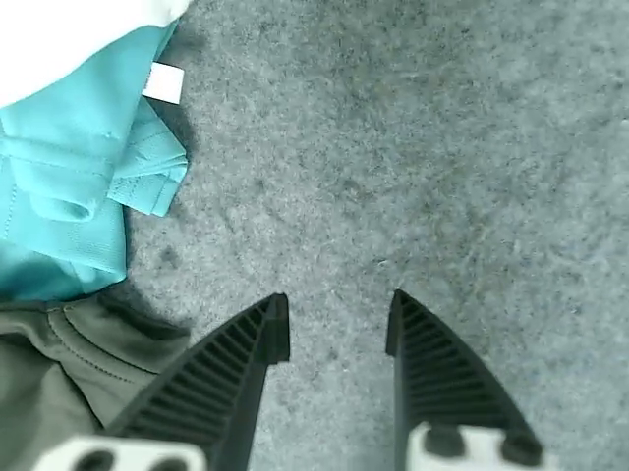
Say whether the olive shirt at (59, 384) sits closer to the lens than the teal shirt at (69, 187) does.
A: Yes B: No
B
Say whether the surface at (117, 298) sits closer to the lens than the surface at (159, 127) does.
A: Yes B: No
B
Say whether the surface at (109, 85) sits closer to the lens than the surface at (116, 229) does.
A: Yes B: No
A
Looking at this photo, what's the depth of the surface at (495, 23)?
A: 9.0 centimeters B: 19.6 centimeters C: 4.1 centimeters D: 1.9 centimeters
B
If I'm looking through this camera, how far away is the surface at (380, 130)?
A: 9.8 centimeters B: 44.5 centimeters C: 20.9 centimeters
C
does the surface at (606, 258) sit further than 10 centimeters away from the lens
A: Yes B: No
A
